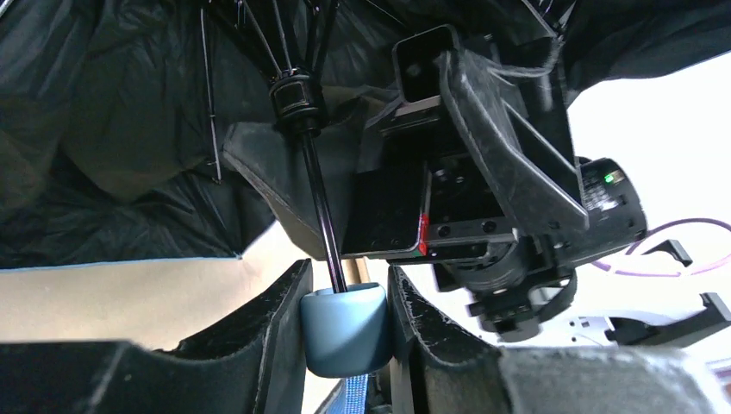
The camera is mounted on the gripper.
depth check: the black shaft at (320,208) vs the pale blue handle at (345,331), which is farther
When the black shaft at (320,208) and the pale blue handle at (345,331) are compared by camera distance, the farther is the black shaft.
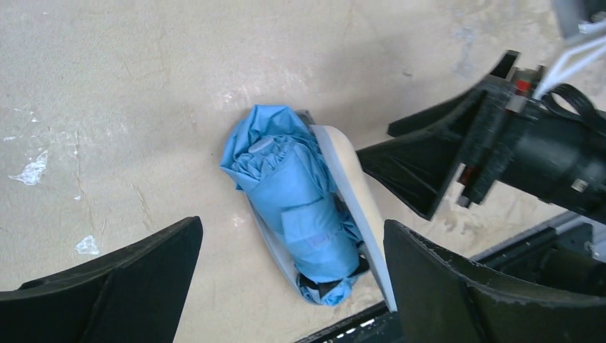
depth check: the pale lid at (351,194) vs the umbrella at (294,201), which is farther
When the pale lid at (351,194) and the umbrella at (294,201) are compared by camera distance, the farther is the umbrella.
